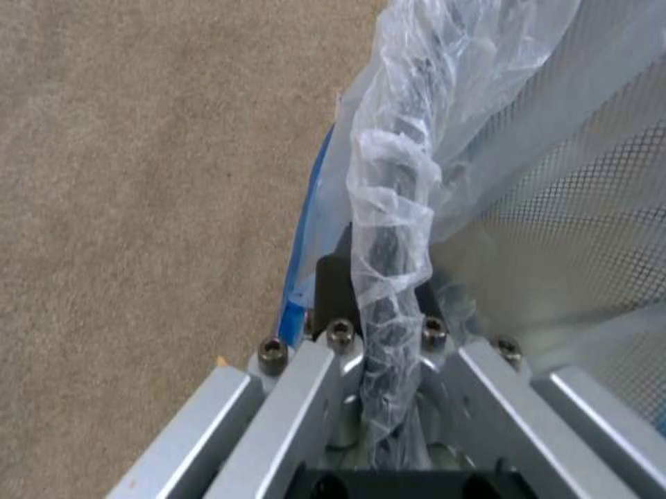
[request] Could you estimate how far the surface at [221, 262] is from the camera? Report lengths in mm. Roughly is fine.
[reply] About 369 mm
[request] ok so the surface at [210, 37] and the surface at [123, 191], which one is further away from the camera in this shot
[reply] The surface at [210, 37]
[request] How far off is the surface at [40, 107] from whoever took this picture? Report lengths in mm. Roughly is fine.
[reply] About 358 mm
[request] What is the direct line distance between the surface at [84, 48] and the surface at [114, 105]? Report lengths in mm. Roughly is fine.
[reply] About 65 mm
